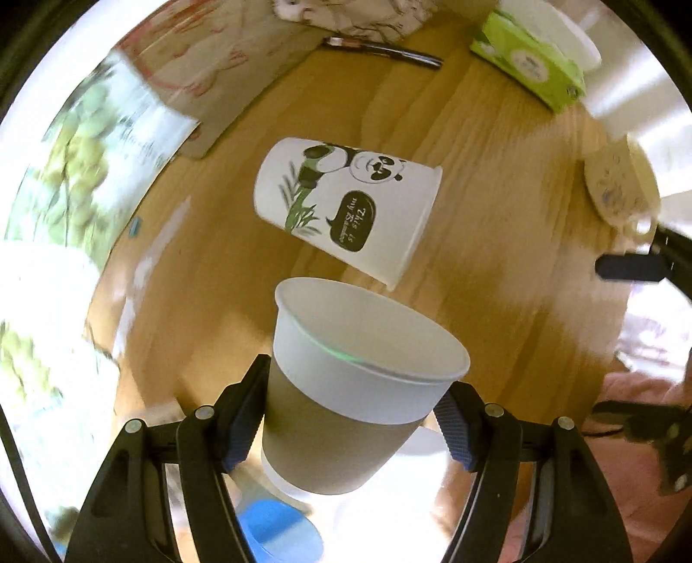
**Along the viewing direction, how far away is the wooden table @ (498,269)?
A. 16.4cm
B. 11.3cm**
A.

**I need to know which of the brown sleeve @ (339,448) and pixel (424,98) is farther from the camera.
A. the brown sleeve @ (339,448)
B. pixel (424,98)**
B.

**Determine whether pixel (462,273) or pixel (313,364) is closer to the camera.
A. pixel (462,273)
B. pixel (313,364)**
B.

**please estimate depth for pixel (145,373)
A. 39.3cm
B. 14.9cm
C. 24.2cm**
B.

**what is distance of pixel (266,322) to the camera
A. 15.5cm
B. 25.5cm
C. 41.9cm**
A.

